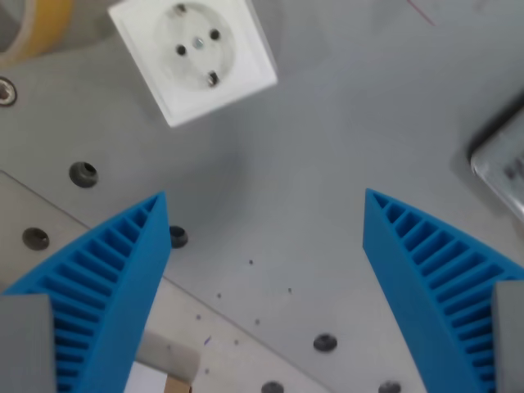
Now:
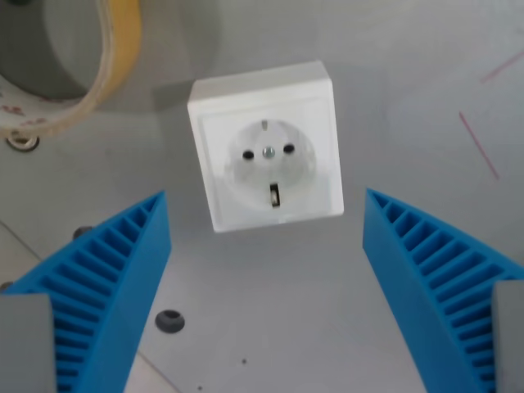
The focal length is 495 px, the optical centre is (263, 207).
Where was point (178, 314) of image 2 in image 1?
[178, 228]
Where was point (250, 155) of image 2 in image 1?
[184, 51]
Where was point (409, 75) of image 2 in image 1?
out of view
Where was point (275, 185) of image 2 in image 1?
[213, 73]
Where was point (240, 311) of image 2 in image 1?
[232, 213]
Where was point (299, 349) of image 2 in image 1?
[295, 238]
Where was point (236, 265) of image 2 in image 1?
[215, 170]
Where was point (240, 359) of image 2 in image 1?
[246, 259]
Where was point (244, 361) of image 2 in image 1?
[250, 260]
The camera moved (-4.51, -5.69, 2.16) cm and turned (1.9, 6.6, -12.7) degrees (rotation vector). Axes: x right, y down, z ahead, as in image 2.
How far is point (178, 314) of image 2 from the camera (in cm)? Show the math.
Match in image 1: (178, 228)
Lens distortion: small
Corrected for the turn = (178, 228) rotated by (-1.9, -6.6, 12.7) degrees = (114, 219)
Shift in y = 219 - 314 = -95 px
Pixels from centre = 219 - 207 = 12 px
Depth = (focal length * move down - pixels from centre * move ahead) / shift = (495 * (-5.69) - 12 * 2.16) / (-95) = (-2816.55 - 25.92) / (-95) = -2842.47 / (-95) = 29.9 cm
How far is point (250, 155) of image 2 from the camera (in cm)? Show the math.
Match in image 1: (184, 51)
Lens distortion: small
Corrected for the turn = (184, 51) rotated by (-1.9, -6.6, 12.7) degrees = (161, 46)
Shift in y = 46 - 155 = -109 px
Pixels from centre = 46 - 207 = -161 px
Depth = (focal length * move down - pixels from centre * move ahead) / shift = (495 * (-5.69) - (-161) * 2.16) / (-109) = (-2816.55 - (-347.76)) / (-109) = -2468.79 / (-109) = 22.6 cm
